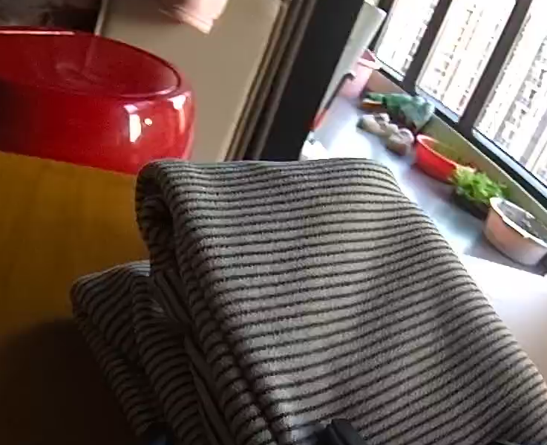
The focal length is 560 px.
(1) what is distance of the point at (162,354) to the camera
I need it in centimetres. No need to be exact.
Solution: 16 centimetres
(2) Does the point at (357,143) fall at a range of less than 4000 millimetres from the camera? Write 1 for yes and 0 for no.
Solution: 1
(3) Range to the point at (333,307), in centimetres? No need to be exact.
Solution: 16 centimetres
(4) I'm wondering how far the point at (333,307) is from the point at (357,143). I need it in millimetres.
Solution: 2603 millimetres
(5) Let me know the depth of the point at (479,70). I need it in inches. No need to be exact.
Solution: 119 inches
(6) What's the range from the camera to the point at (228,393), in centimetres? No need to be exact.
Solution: 14 centimetres
